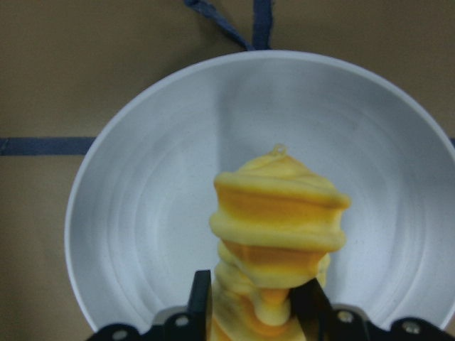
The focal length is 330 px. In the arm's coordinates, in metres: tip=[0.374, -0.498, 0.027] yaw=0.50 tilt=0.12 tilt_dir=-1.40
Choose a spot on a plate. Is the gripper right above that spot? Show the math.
Plate: at (139, 237)
Going straight down, the gripper lands at: (253, 289)
Gap right in the image ≈ -0.063 m
Gap up in the image ≈ 0.015 m
Image right, in the arm's axes = (cos(yaw), sin(yaw)) = (cos(0.50), sin(0.50)) = (0.878, 0.479)
Image up, in the arm's axes = (-sin(yaw), cos(yaw)) = (-0.479, 0.878)
Move = gap right × image right + gap up × image up = -0.063 × (0.878, 0.479) + 0.015 × (-0.479, 0.878) = (-0.062, -0.017) m
Goal = tip + move = (0.374, -0.498) + (-0.062, -0.017) = (0.312, -0.515) m
Length of the move = √((-0.062)² + (-0.017)²) = 0.064 m
Lined up (within 0.02 m)? 0.064 ≥ 0.02, so no
